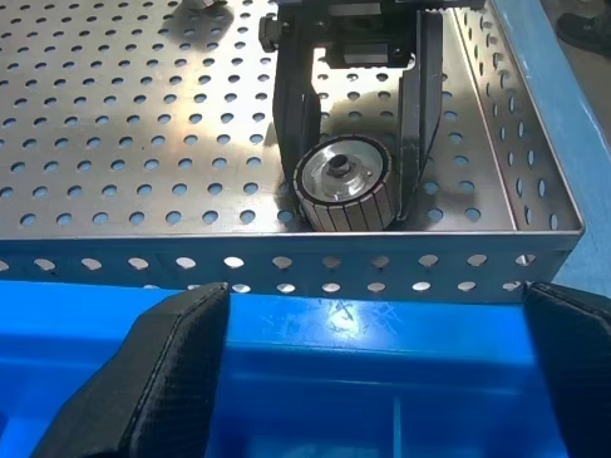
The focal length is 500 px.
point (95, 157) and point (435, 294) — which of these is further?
point (95, 157)

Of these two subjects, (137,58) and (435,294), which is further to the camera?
(137,58)

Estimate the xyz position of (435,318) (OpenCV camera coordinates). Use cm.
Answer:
(2.9, 2.0, 10.6)

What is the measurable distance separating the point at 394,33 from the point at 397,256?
0.321 ft

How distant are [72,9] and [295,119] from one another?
0.657 ft

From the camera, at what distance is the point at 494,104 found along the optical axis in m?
0.219

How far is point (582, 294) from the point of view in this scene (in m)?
0.089

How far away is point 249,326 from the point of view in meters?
0.107

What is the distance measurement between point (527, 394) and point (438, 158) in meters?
0.129

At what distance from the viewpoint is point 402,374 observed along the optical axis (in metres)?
0.106

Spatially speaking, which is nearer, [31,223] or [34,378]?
[34,378]

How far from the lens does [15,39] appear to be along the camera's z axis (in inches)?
11.48

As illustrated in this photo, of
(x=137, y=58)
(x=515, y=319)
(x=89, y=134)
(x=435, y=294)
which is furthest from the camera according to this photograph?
(x=137, y=58)

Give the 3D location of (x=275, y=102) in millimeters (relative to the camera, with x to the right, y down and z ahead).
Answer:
(-12, -51, 202)

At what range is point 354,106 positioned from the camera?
239mm

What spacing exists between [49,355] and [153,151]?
0.435ft

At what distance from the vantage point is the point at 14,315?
109mm

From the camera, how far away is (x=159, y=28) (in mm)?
294

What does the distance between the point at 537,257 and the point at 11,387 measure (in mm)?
157

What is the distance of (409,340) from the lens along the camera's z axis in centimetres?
10.3

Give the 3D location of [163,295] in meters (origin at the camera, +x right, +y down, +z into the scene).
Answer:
(-0.032, 0.015, 0.111)

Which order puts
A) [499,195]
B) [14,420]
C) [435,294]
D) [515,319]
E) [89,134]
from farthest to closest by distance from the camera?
[89,134] → [499,195] → [435,294] → [14,420] → [515,319]

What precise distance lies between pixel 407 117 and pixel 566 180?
6.1cm
